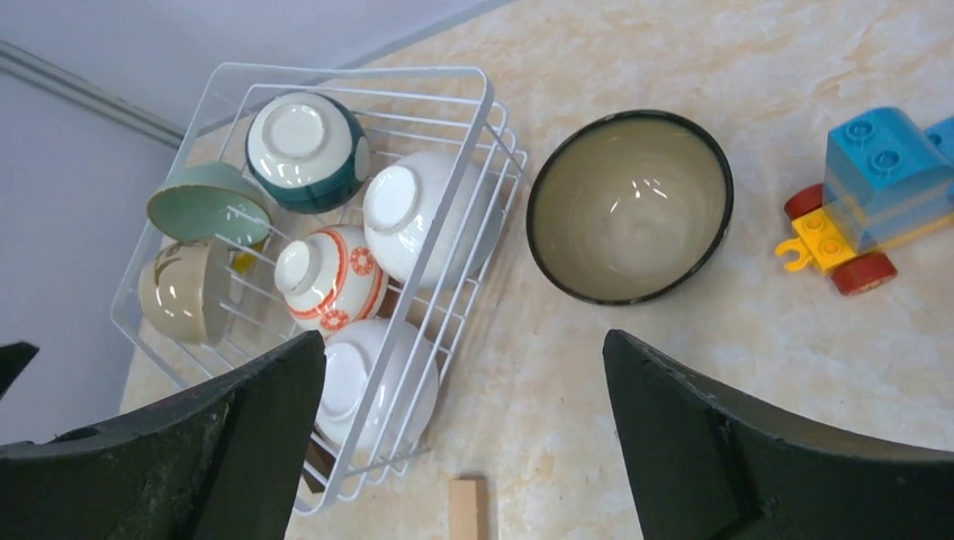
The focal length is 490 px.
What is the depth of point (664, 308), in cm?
32.6
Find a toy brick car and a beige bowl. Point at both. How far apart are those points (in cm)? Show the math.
Toy brick car: pixel (879, 203), depth ~ 19.6 cm
Beige bowl: pixel (183, 280), depth ~ 45.3 cm
Offset in the image plane ~ 44.1 cm
Depth offset = 45.3 - 19.6 = 25.7 cm
Total distance = sqrt(offset in the image plane**2 + depth offset**2) = sqrt(44.1**2 + 25.7**2) = 51.0 cm
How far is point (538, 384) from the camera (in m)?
0.361
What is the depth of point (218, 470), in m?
0.085
